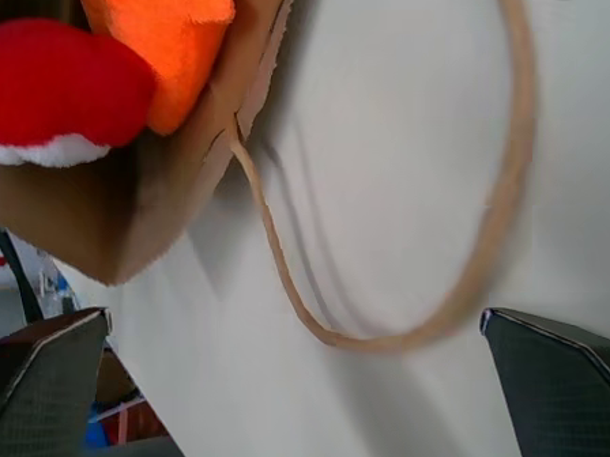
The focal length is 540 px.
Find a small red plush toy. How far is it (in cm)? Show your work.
Position in the image: (45, 93)
Edge pixels: (25, 19), (28, 161)
Span in the image = sqrt((28 - 25)^2 + (161 - 19)^2) = 142 px
Actual span: about 4.2 cm
Distance = focal length * actual span / span in the image = 540 * 4.2 / 142 = 16.0 cm
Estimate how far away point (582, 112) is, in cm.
8.3
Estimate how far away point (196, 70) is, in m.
0.16
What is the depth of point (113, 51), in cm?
15.9
